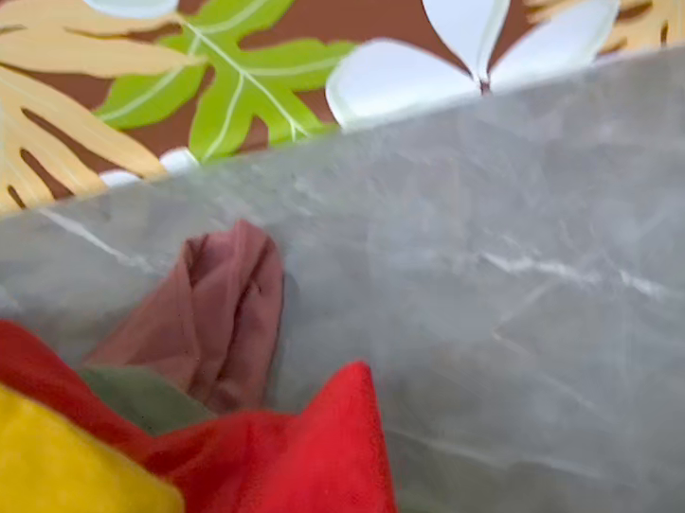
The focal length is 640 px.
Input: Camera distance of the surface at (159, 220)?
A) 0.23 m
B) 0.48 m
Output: B
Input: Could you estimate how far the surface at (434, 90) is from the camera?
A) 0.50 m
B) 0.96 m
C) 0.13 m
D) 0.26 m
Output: A
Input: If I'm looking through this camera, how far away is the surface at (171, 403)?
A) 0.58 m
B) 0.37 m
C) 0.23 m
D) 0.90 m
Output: C
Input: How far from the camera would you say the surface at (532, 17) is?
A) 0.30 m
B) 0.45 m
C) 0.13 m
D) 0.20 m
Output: B
